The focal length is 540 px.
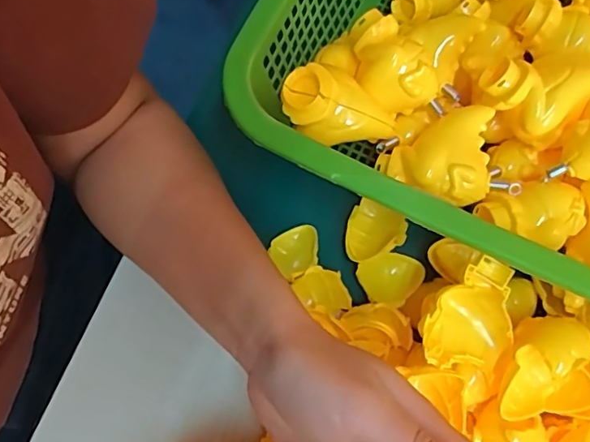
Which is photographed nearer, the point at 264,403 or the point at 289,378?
the point at 289,378

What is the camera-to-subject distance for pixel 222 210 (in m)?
0.313

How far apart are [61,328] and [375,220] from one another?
0.268m

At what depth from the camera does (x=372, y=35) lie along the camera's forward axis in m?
0.333

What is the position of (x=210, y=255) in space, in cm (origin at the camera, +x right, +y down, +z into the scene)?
(-4.6, 1.9, 29.7)

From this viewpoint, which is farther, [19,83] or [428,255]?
[428,255]

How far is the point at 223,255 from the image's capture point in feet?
0.963

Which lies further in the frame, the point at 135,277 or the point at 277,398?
the point at 135,277

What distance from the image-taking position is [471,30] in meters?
0.356

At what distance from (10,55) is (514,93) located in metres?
0.260

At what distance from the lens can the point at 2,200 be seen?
25.9 cm

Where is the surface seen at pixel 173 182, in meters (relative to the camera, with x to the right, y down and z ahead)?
(-0.071, -0.023, 0.317)

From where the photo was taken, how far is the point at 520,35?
1.212 feet

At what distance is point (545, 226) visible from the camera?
309mm

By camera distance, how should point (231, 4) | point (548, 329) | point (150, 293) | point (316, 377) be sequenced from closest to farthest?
point (316, 377) < point (548, 329) < point (150, 293) < point (231, 4)

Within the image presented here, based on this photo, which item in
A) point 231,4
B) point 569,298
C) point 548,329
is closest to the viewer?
point 548,329

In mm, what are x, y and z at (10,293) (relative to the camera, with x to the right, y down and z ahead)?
(-157, 40, 302)

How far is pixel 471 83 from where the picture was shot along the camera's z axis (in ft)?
1.191

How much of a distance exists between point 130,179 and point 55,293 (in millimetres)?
179

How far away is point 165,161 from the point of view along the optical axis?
0.324 m

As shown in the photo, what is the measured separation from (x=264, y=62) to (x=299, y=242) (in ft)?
0.409

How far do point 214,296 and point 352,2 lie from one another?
258 millimetres

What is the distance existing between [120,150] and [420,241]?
205 mm
